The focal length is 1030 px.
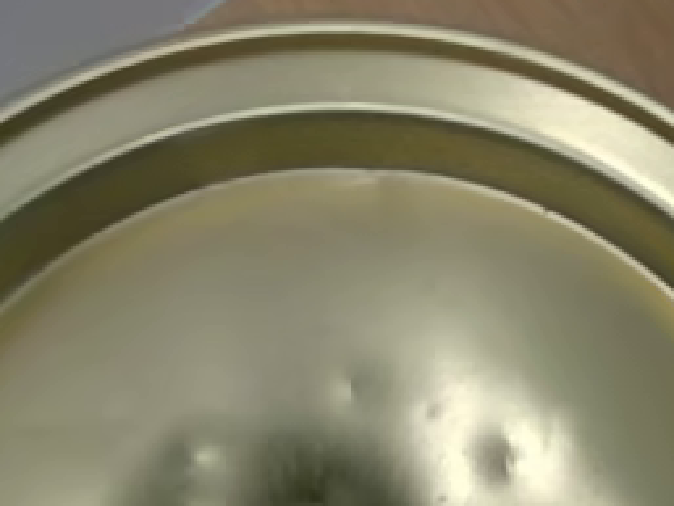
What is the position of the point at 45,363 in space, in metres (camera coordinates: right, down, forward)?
(-0.040, 0.015, 0.146)

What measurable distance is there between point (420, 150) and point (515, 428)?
1.59 inches

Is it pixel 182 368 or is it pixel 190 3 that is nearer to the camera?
pixel 182 368

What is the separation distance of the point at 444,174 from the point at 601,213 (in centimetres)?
2.3

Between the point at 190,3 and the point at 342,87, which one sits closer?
the point at 342,87

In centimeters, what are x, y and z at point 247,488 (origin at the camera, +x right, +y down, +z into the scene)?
(-1.2, 3.2, 14.1)

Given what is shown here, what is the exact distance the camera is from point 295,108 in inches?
5.49

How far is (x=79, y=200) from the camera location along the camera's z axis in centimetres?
14.4

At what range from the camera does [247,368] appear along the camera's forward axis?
0.144 metres

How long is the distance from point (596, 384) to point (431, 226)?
1.25 inches

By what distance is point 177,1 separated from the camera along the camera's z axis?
0.924 feet

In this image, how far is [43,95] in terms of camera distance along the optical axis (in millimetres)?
141

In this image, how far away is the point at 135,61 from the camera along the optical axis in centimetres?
14.2

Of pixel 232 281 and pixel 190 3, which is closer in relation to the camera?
pixel 232 281

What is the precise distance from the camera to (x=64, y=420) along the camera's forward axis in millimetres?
144

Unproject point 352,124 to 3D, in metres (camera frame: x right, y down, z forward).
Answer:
(0.002, -0.017, 0.140)

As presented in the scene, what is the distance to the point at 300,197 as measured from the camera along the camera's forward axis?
5.76 inches

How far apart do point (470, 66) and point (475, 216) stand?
0.81 inches

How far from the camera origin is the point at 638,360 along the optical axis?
0.452 ft

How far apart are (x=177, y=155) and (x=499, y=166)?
44 mm

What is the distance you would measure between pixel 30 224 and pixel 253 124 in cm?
3.3
